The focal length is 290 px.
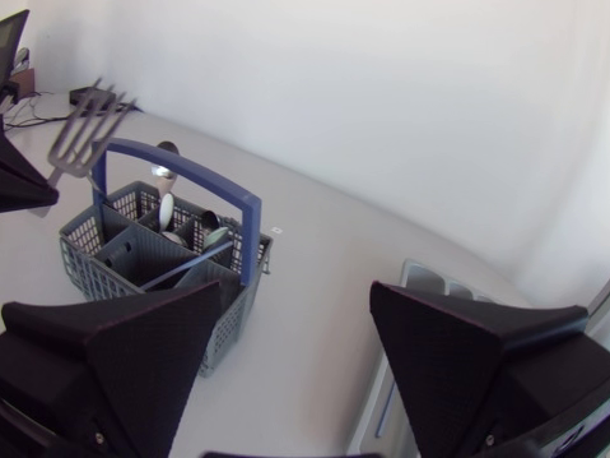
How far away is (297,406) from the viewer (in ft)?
0.96

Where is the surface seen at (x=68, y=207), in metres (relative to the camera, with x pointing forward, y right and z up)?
(0.423, -0.460, 0.035)

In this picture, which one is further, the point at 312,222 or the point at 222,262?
the point at 312,222

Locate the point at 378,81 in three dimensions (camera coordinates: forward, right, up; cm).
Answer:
(60.6, 17.7, 34.7)

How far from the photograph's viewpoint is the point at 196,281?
0.950 feet

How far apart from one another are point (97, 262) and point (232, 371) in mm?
197

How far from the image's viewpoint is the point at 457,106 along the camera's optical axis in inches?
22.09

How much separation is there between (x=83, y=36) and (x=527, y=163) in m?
1.86

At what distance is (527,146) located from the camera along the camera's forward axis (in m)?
0.53

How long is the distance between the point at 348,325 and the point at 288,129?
21.48 inches

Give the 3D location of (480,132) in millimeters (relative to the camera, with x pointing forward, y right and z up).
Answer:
(565, 417, 222)

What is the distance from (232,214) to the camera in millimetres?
558

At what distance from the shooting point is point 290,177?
75.2 cm

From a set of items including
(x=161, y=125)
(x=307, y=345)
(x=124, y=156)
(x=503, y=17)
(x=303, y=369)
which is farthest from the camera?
(x=161, y=125)

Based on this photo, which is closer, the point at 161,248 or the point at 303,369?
the point at 161,248

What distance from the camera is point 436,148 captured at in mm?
628

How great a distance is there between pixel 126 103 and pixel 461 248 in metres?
1.27

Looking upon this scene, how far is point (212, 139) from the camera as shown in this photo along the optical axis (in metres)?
0.83

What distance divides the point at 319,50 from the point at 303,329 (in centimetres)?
62.7

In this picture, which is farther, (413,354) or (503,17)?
(503,17)

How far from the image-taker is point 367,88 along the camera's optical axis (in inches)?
24.65

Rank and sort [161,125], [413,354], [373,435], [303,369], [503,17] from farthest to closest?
1. [161,125]
2. [503,17]
3. [303,369]
4. [373,435]
5. [413,354]

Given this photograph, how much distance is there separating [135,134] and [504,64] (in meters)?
1.02
